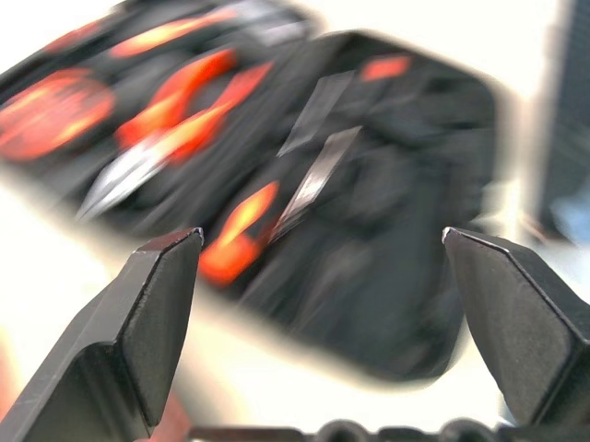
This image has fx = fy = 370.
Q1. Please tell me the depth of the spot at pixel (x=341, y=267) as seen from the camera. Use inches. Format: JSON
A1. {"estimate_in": 7.0}

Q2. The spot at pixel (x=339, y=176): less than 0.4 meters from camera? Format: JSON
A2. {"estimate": true}

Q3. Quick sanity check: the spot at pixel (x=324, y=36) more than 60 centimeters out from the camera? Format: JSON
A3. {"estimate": false}

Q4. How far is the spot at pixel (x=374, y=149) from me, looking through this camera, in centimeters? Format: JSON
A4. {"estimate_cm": 22.0}

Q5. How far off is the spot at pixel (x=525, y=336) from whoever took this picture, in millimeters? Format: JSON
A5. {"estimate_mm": 68}

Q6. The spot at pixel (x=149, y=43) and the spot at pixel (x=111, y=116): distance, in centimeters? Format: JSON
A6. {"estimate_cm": 7.3}

